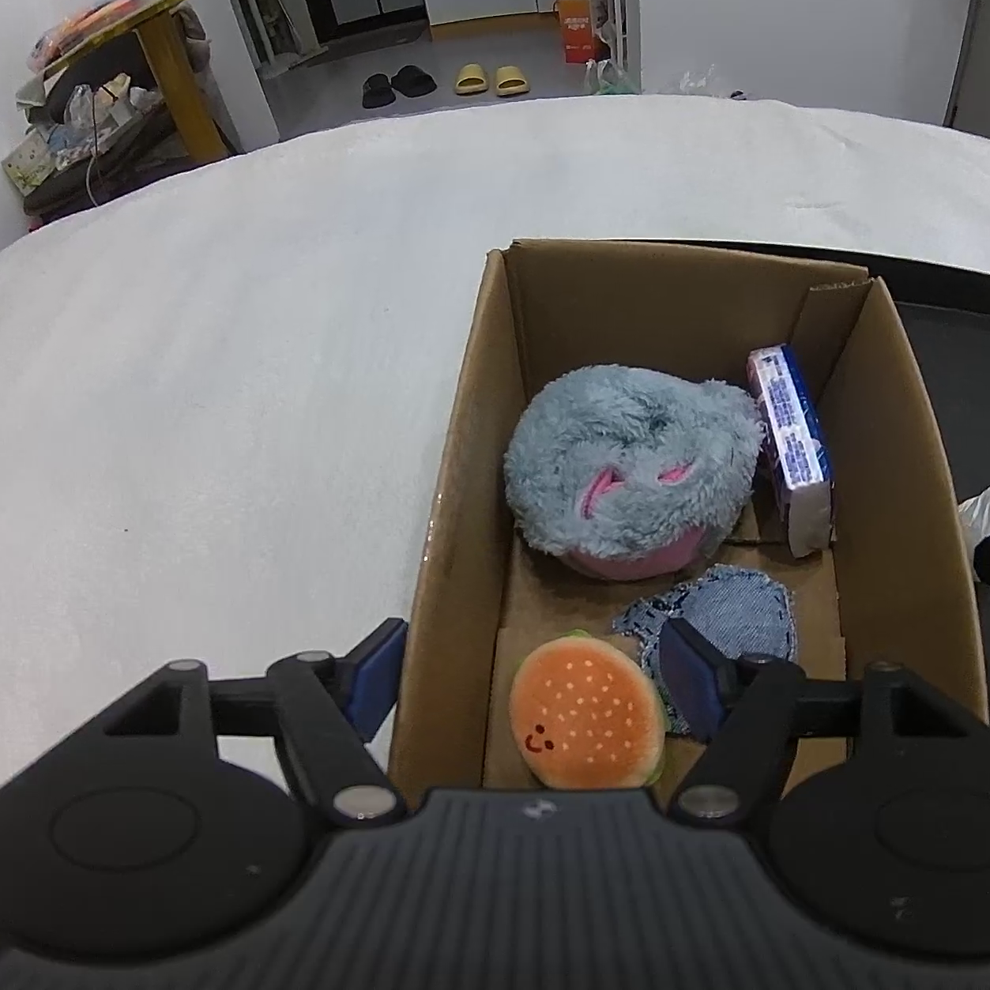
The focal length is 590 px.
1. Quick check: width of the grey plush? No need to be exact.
3 in
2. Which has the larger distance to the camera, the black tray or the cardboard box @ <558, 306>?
The black tray
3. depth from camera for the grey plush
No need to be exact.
8 in
